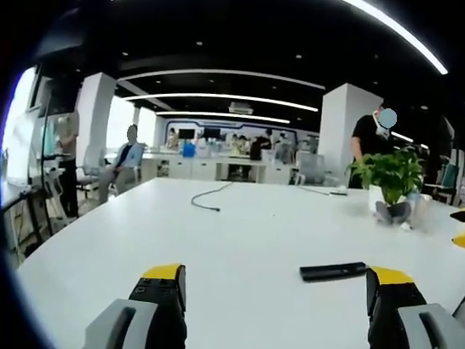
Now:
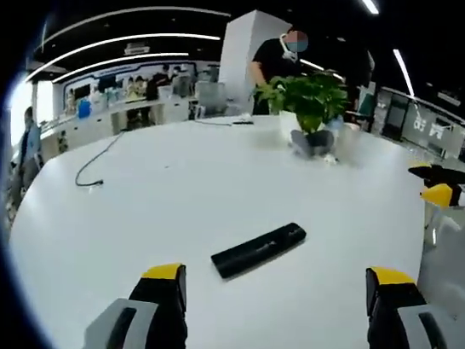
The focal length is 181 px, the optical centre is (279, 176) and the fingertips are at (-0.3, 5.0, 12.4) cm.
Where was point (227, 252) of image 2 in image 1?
[311, 267]
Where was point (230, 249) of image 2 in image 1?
[313, 267]
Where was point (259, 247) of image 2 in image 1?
[334, 269]
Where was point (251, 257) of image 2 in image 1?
[327, 274]
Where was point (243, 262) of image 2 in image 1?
[321, 276]
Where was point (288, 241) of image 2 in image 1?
[356, 271]
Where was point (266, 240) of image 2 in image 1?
[340, 267]
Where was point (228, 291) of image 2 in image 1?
[305, 289]
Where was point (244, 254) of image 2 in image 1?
[322, 272]
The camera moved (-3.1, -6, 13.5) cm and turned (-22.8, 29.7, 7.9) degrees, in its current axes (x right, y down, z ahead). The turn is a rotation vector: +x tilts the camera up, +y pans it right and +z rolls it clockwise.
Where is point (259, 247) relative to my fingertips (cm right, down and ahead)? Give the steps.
In image 1: (334, 269)
Lens distortion: too large to triangulate
Depth ≈ 24.3 cm
Right of the camera ≈ -2.9 cm
Down from the camera ≈ 10.0 cm
Offset = (right, down, depth) − fingertips = (-2.9, 10.0, 24.3) − (-0.3, 5.0, 12.4) = (-2.6, 5.0, 11.9) cm
Would closing now pinch that exact spot? no
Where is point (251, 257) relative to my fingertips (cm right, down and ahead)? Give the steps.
In image 1: (327, 274)
Lens distortion: too large to triangulate
Depth ≈ 22.5 cm
Right of the camera ≈ -3.8 cm
Down from the camera ≈ 10.8 cm
Offset = (right, down, depth) − fingertips = (-3.8, 10.8, 22.5) − (-0.3, 5.0, 12.4) = (-3.5, 5.8, 10.1) cm
Would closing now pinch that exact spot? no
